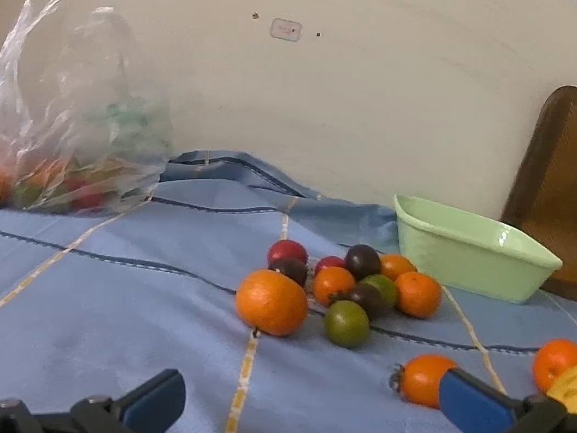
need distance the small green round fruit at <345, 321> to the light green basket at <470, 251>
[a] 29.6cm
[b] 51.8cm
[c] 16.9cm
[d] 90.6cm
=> c
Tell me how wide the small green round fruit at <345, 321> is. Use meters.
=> 0.026m
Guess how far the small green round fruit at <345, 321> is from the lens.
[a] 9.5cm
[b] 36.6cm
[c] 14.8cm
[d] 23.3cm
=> d
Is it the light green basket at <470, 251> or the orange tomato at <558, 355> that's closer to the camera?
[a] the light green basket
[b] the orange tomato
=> b
